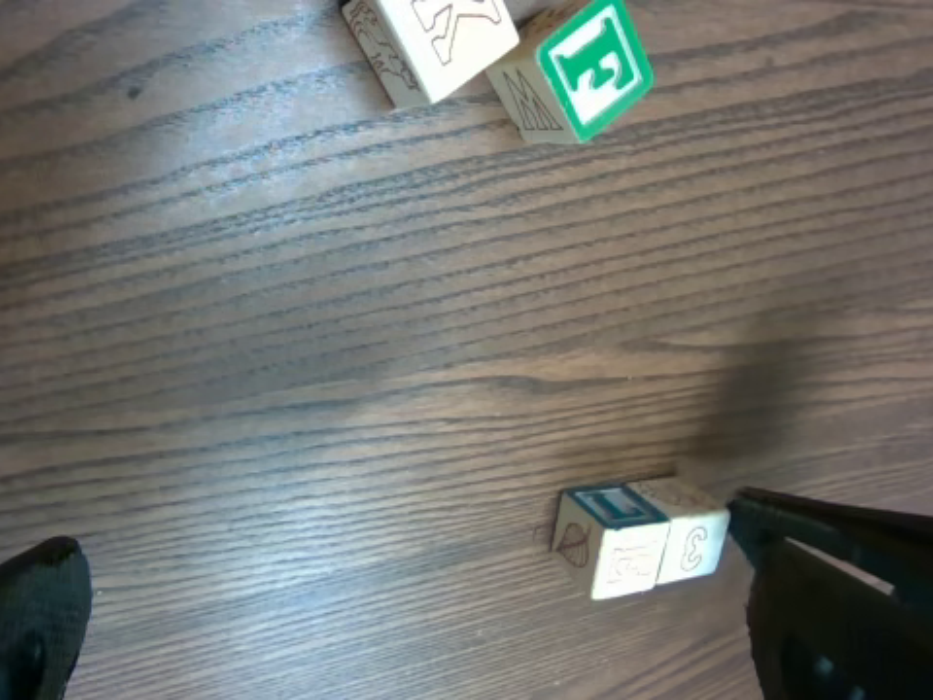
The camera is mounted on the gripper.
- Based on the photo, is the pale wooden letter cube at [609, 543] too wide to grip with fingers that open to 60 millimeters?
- No.
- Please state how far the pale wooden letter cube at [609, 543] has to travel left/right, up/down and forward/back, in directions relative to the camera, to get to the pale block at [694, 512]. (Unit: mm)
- 38 millimeters right / 7 millimeters up / 15 millimeters forward.
